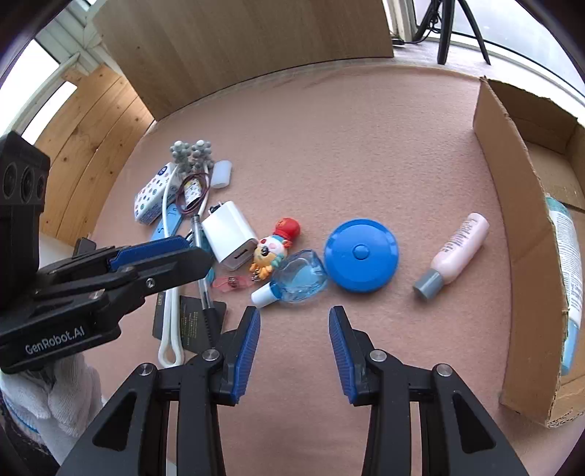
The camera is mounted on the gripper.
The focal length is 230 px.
Checking: how far is the point at 351,122 from my camera right now? Reply in plain English.
=> About 20cm from the camera.
Checking: how far is the point at 216,318 from my camera right now? Reply in plain English.
=> Looks like 17cm.
Let me know the depth of the point at 264,241. Reply in plain English.
=> 16cm from the camera.
